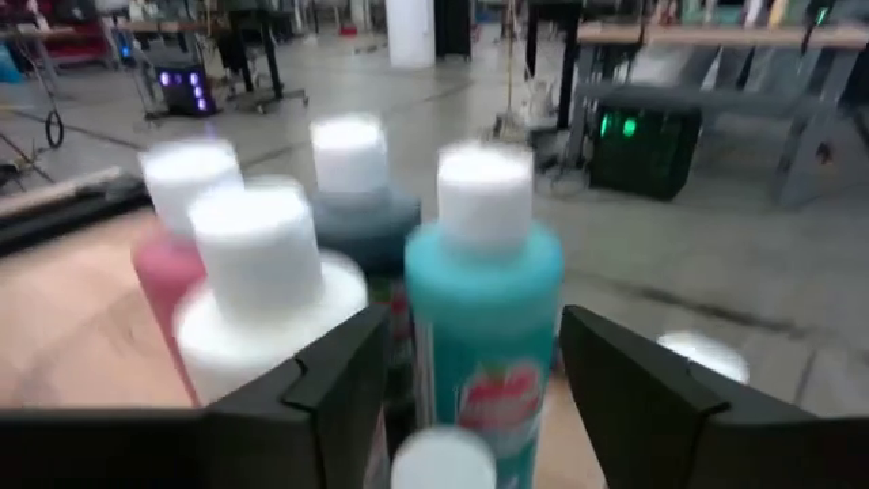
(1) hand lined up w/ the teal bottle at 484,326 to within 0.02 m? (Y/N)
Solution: Y
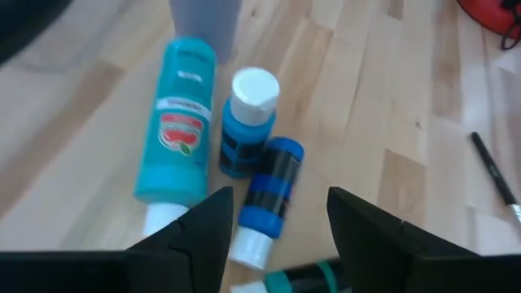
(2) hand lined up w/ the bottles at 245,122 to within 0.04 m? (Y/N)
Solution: Y
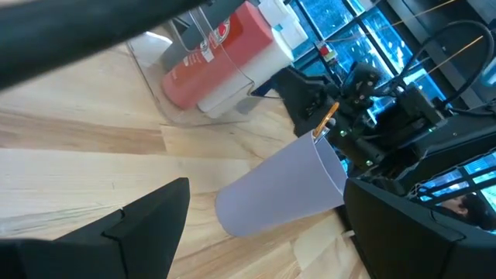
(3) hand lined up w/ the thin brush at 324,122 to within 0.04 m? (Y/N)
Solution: N
